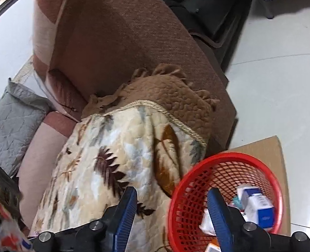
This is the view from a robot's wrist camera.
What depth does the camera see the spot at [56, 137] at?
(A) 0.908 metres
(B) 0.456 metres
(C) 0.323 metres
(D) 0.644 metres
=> A
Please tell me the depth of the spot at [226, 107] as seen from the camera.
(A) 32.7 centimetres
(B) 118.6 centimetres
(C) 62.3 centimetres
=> C
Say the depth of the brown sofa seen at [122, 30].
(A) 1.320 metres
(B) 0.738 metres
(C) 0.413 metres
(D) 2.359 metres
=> C
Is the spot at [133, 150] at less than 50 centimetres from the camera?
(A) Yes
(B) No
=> A
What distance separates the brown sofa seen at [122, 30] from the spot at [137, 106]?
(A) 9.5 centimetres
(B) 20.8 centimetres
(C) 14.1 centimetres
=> B
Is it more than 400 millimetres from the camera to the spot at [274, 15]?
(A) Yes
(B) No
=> A
